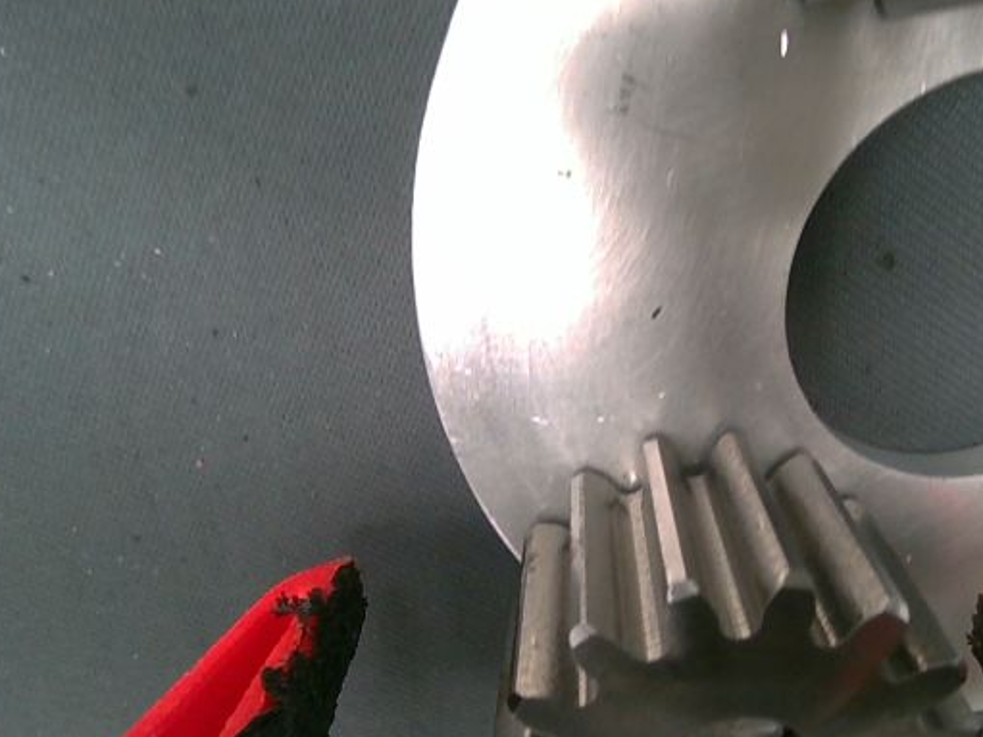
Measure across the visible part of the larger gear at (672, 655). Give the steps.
Real span ≈ 4.5 cm
Edge pixels: (510, 655), (957, 655)
Span in pixels = 957 - 510 = 447 px
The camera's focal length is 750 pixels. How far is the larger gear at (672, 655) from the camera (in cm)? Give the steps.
Distance = focal length * real span / span in pixels = 750 * 4.5 / 447 = 7.6 cm
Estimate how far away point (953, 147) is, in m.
0.090
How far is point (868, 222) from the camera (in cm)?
9.3
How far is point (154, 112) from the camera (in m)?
0.084
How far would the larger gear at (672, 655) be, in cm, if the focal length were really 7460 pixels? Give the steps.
Distance = focal length * real span / span in pixels = 7460 * 4.5 / 447 = 75.1 cm
